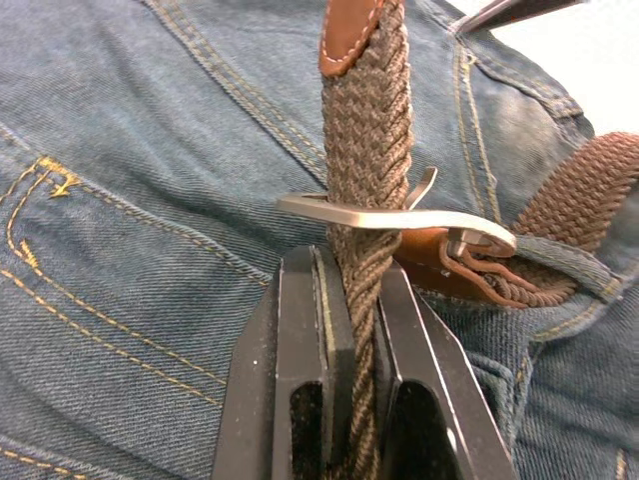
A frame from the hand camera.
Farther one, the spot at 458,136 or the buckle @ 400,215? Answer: the spot at 458,136
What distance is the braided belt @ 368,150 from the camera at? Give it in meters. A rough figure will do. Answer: about 0.07 meters
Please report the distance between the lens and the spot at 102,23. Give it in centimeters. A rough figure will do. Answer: about 18 centimeters
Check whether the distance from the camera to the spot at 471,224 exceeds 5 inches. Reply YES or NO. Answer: NO
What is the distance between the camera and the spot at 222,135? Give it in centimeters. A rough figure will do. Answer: about 17 centimeters
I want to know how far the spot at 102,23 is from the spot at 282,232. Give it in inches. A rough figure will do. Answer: about 6 inches
